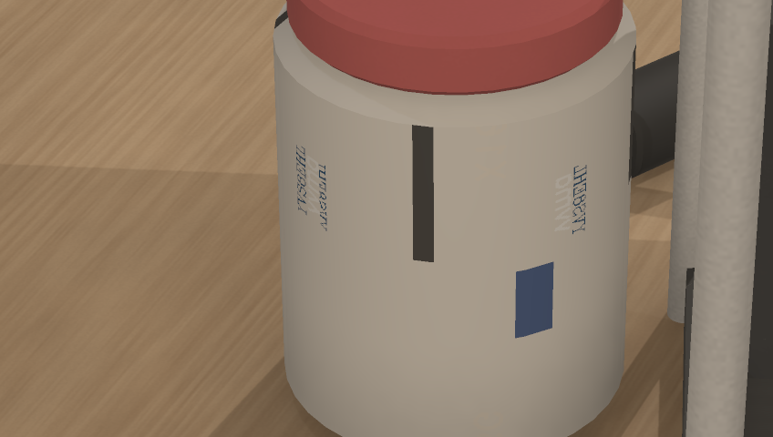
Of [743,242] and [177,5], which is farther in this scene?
[177,5]

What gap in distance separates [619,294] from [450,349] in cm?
4.9

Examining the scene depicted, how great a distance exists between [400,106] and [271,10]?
0.805 ft

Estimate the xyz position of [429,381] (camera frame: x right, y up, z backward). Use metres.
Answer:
(0.010, -0.038, -0.741)

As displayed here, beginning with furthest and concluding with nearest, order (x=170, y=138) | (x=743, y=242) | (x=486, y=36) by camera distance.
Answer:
(x=170, y=138) → (x=486, y=36) → (x=743, y=242)

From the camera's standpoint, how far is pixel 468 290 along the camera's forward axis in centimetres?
72.6

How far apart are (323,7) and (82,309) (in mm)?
145

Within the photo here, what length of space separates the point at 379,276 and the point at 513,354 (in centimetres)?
3.7

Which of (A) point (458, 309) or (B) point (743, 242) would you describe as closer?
(B) point (743, 242)

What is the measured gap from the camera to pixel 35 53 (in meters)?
0.925

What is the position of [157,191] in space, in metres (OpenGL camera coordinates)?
(-0.062, 0.007, -0.863)

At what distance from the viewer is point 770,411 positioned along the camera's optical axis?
0.474m

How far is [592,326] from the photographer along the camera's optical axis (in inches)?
29.53

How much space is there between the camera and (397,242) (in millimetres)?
721

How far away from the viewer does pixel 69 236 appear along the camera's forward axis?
2.774ft

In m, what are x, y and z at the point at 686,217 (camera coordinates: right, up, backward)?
(0.074, 0.000, -0.792)

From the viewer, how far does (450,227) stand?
717mm

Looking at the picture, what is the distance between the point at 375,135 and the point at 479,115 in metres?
0.024

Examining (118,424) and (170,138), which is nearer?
(118,424)

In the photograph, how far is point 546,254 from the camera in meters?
0.727

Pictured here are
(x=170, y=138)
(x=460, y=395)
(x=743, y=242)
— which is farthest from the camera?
(x=170, y=138)

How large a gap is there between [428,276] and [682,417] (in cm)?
8.9

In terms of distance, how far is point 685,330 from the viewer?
0.778 metres
